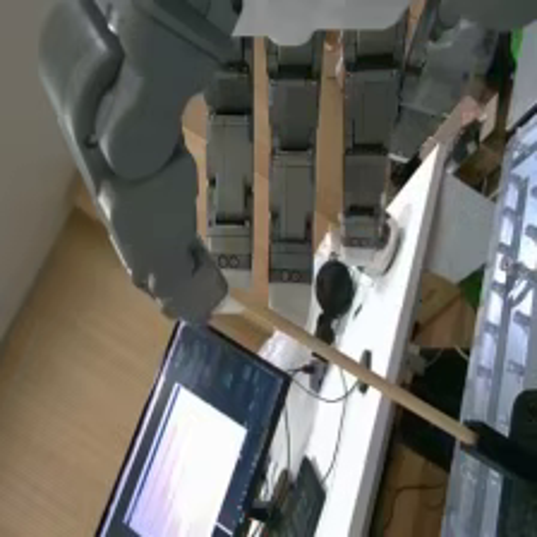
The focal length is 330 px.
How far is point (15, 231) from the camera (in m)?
2.018
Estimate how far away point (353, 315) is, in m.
0.796
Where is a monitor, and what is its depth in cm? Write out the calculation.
Location: (192, 466)
Endpoints: (140, 426), (261, 472)
Apparent size = sqrt((261 - 140)^2 + (472 - 426)^2) = 129 px
Real size ≈ 32.0 cm
Distance = focal length * real size / apparent size = 330 * 32.0 / 129 = 81.9 cm
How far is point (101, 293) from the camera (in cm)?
244.9
